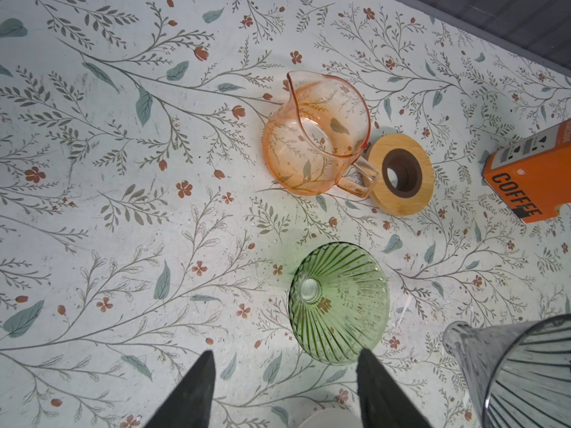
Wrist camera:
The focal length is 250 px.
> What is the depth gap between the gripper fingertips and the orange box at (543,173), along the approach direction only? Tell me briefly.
The approach-axis offset between the TCP and the orange box at (543,173) is 26.0 cm.
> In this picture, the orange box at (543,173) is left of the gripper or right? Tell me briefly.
The orange box at (543,173) lies to the gripper's right.
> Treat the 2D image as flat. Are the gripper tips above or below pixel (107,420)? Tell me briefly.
In the 2D image, the gripper tips are above pixel (107,420).
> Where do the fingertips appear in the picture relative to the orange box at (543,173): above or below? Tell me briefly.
In the picture, the fingertips are below the orange box at (543,173).
